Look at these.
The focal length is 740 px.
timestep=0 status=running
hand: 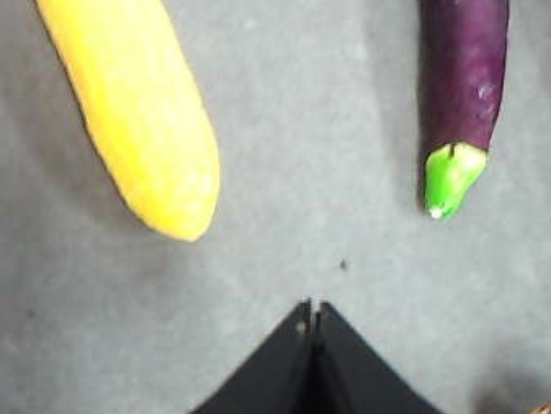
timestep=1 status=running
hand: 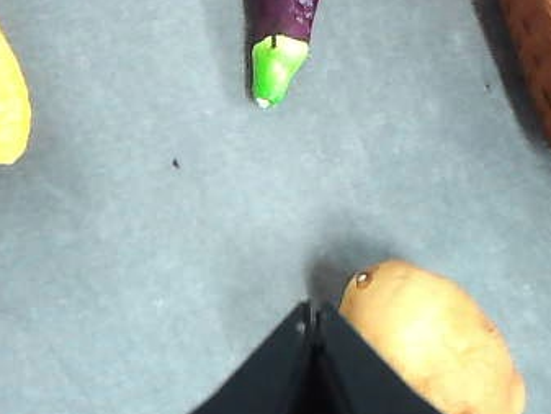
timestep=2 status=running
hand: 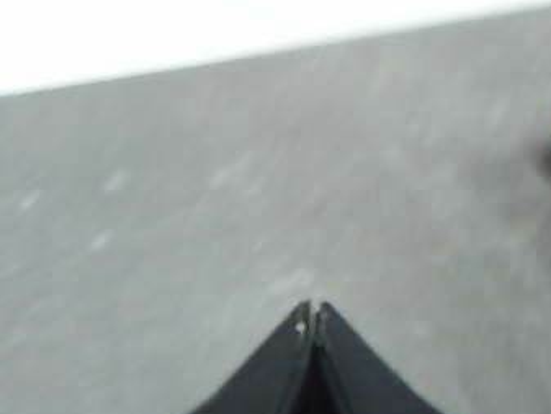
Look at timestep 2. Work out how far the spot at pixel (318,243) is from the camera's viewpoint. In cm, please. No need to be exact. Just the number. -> 52
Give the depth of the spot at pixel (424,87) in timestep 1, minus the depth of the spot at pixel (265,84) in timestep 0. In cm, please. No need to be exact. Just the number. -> 7
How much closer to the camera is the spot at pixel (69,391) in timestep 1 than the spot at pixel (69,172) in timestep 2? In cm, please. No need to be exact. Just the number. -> 33
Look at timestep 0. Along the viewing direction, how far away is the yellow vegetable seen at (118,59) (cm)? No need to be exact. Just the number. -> 26
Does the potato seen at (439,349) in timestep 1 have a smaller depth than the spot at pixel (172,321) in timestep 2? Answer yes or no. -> yes
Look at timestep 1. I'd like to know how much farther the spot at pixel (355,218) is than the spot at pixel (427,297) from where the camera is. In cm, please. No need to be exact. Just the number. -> 6
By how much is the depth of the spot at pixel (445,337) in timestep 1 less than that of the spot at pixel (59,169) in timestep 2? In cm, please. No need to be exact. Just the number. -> 33
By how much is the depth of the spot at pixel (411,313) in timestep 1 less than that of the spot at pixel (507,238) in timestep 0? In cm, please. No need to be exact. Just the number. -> 5
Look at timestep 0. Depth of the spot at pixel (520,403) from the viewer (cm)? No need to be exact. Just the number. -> 31
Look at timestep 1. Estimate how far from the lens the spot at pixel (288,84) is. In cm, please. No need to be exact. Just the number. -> 33
